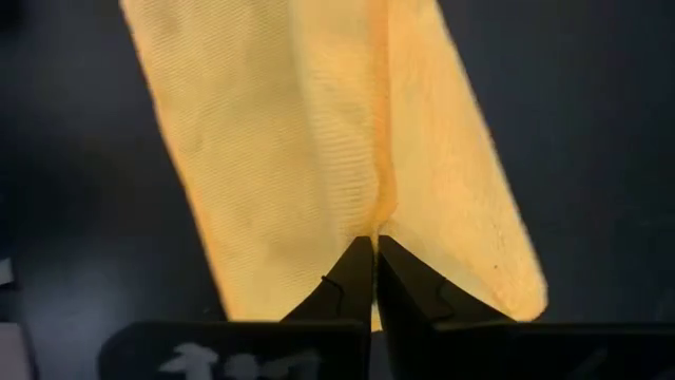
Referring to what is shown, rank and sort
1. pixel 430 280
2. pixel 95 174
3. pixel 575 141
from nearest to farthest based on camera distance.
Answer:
pixel 430 280 < pixel 575 141 < pixel 95 174

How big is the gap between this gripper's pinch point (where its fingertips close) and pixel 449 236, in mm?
70

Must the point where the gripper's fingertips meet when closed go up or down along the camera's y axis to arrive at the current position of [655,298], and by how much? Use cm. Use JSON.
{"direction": "down", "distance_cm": 3.3}

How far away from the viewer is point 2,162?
0.237 metres

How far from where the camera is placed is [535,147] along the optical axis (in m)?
0.166

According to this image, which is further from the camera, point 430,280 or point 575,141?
point 575,141

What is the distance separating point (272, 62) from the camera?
180 mm

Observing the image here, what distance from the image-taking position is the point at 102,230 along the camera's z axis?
224 mm

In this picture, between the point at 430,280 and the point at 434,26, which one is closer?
the point at 430,280

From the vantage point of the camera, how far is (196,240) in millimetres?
210

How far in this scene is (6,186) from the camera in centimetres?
23.8

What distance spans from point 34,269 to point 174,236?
118mm

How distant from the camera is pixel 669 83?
0.153 meters

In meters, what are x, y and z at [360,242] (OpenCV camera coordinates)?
(0.006, 0.015, 0.097)

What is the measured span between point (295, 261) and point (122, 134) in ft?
0.458

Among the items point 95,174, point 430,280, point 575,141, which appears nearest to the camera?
point 430,280

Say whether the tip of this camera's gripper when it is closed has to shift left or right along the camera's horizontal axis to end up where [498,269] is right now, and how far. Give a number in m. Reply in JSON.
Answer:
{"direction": "right", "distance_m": 0.068}

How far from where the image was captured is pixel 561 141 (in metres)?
0.164

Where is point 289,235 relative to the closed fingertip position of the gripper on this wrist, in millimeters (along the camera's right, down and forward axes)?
(-37, 6, 75)

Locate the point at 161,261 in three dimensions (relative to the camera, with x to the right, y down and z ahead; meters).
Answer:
(-0.112, 0.045, 0.216)

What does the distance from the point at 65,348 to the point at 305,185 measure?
216 millimetres

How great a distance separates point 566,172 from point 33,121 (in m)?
0.328

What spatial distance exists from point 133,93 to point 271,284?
147 mm

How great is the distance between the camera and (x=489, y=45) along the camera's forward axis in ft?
0.545

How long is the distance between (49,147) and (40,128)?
1.4cm

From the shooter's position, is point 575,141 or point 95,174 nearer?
point 575,141

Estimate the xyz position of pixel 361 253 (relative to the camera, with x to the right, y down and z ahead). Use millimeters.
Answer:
(6, 16, 88)
